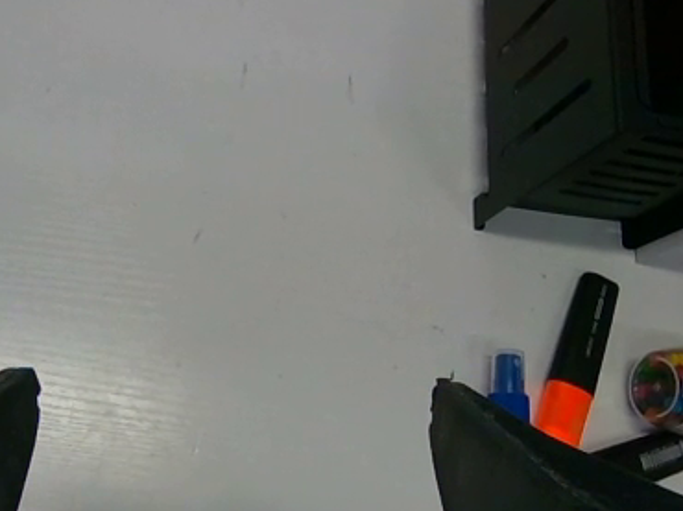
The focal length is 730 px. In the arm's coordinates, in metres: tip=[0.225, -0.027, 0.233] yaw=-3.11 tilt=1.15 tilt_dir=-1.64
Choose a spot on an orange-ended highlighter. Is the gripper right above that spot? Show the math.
Orange-ended highlighter: at (573, 382)
Going straight down, the gripper lands at: (156, 457)
Offset right in the picture ≈ 0.224 m
Offset up in the picture ≈ 0.042 m
Picture right, in the arm's axes = (cos(yaw), sin(yaw)) = (cos(-3.11), sin(-3.11)) = (-1.000, -0.032)
Picture up, in the arm's axes = (-sin(yaw), cos(yaw)) = (0.032, -1.000)
Move = offset right · picture right + offset up · picture up = 0.224 · (-1.000, -0.032) + 0.042 · (0.032, -1.000) = (-0.223, -0.049) m
Target = tip + move = (0.225, -0.027) + (-0.223, -0.049) = (0.002, -0.076) m
Length of the move = √((-0.223)² + (-0.049)²) = 0.228 m
Lined up (within 0.02 m)? 0.228 ≥ 0.02, so no
